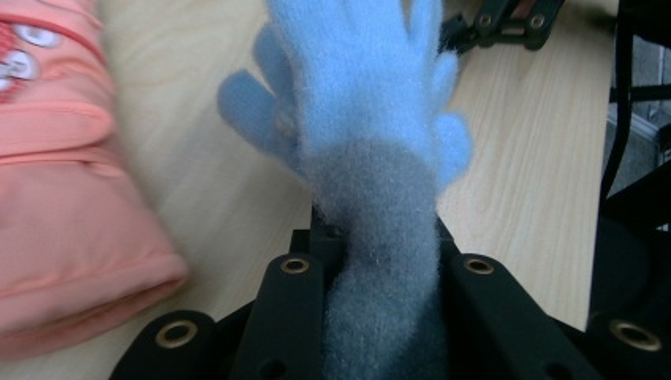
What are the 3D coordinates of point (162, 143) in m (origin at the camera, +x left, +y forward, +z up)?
(0.078, 0.155, 0.021)

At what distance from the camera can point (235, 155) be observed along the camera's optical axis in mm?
160

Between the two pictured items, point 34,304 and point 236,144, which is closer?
point 34,304

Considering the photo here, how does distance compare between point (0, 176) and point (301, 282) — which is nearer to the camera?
point (301, 282)

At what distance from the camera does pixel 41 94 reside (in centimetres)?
11.4

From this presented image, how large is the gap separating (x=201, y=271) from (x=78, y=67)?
9.2cm

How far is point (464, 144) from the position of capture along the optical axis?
0.334 ft

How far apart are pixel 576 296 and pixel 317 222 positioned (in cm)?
16.2

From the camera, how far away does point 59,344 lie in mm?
118

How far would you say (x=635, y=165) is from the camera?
3.222 feet

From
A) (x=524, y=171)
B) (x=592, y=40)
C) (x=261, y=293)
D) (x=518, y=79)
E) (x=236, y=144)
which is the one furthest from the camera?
(x=592, y=40)

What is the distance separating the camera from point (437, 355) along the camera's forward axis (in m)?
0.070

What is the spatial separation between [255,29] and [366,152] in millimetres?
141

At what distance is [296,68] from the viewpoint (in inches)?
3.61

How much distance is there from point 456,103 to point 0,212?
0.202m

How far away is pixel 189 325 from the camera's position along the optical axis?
6.0cm

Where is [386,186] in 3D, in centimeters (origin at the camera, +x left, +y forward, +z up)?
(-1.2, 8.2, 0.1)

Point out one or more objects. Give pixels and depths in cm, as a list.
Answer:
- blue glove [372,119]: 8.9 cm
